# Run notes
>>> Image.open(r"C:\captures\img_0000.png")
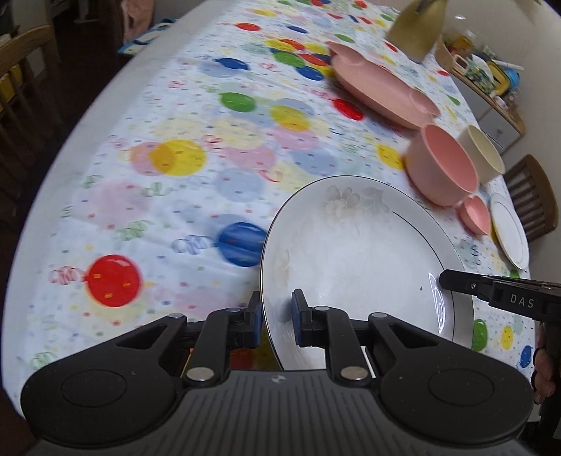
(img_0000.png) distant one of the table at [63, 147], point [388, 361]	The table at [63, 147]
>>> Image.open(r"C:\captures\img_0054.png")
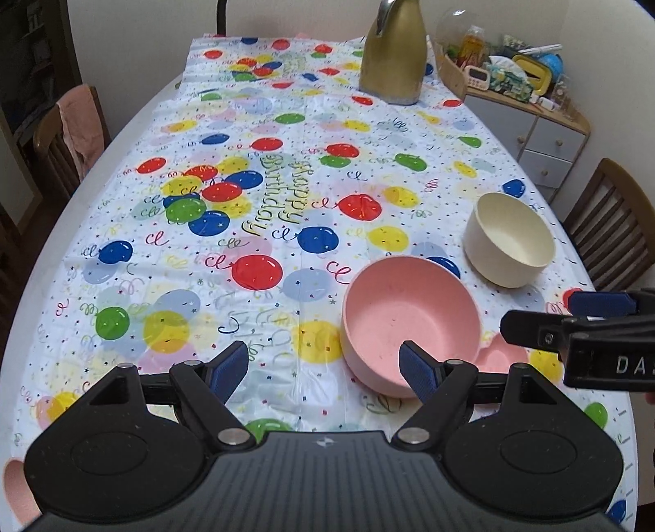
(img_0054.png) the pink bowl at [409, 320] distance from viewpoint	27 cm
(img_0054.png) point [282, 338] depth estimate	26 cm
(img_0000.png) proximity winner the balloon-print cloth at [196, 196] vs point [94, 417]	Point [94, 417]
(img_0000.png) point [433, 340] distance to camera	7 cm
